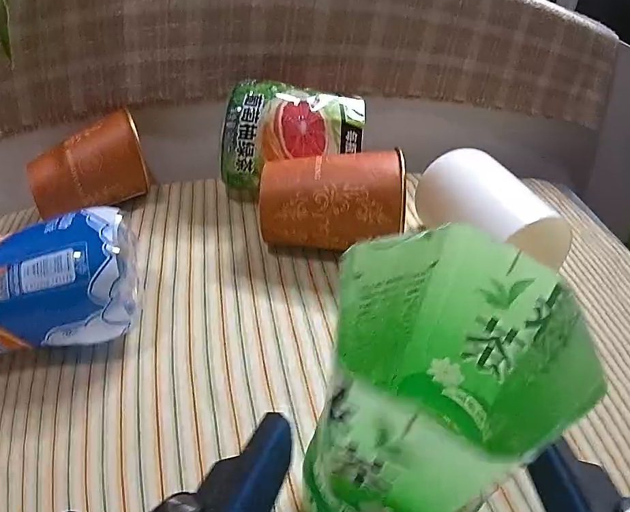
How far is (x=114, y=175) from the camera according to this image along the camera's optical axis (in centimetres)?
27.0

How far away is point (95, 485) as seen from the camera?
147mm

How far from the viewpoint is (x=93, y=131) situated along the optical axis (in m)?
0.262

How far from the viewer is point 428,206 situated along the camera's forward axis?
280 millimetres

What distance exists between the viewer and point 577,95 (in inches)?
15.39

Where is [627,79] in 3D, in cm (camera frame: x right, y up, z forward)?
(37.8, 25.0, 39.4)

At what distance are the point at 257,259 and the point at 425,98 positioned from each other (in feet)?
0.752

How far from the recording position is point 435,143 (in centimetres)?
40.7

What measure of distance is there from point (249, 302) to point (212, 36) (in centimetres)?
20.5

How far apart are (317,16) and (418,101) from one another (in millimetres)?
132

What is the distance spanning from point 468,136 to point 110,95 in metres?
0.345

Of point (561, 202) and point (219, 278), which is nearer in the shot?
point (219, 278)

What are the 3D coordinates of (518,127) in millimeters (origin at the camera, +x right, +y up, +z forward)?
(220, 153, 418)

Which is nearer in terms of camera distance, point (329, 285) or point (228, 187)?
point (329, 285)

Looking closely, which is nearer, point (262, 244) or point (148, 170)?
point (262, 244)

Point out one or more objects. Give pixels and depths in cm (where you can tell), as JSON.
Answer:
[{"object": "grapefruit-label cup", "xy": [293, 135], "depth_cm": 27.9}, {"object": "green cut-bottle cup", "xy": [444, 401]}, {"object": "blue-orange cup", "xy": [28, 285]}]

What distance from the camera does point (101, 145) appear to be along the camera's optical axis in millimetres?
261

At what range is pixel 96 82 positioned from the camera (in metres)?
0.278
